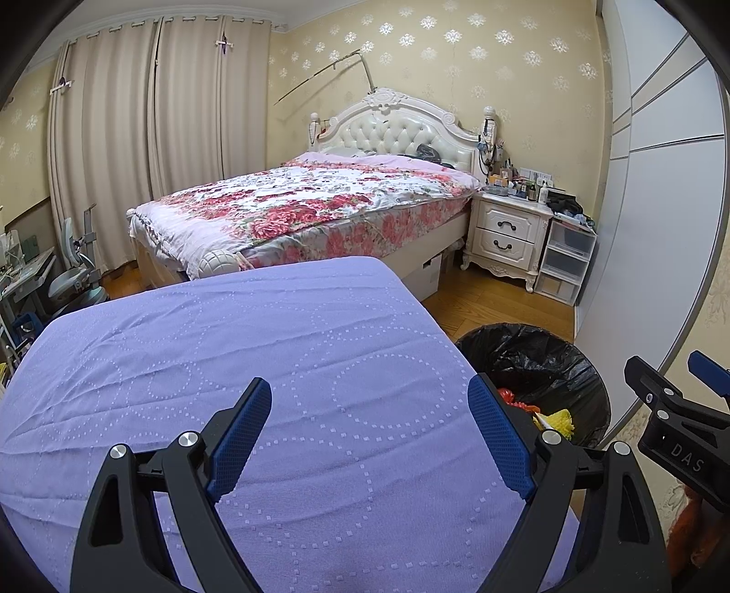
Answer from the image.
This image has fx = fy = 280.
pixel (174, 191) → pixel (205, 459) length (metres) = 2.98
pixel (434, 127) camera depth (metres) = 1.86
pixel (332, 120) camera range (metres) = 2.34
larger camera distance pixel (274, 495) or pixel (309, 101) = pixel (309, 101)
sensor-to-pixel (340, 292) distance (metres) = 0.39
